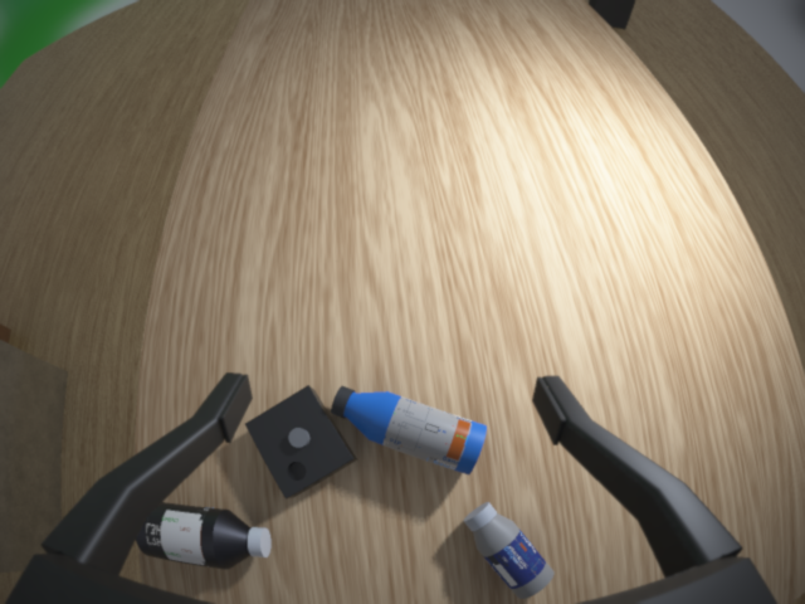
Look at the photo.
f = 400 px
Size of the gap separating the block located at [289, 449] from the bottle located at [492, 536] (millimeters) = 120 mm
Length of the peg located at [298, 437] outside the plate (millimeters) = 7 mm
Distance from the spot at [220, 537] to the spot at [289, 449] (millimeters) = 112 mm
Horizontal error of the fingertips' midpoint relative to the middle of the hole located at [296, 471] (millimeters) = 107 mm
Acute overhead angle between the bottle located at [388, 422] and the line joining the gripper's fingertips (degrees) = 21 deg
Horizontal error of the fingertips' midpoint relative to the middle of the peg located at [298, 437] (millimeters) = 99 mm
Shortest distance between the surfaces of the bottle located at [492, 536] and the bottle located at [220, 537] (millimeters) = 189 mm
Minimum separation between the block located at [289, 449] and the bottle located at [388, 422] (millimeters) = 5 mm
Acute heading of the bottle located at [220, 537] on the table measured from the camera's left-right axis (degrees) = 4 deg
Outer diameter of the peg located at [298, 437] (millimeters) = 19 mm
